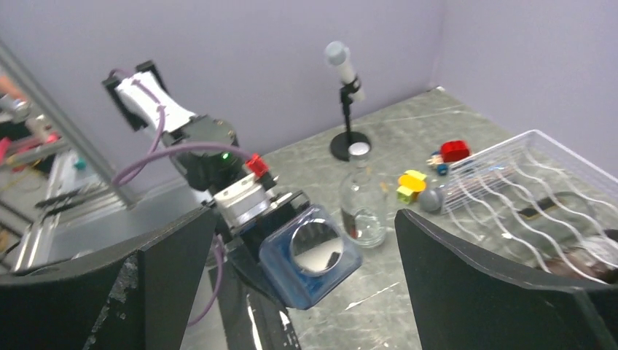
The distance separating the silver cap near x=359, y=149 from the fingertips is 0.39 metres.
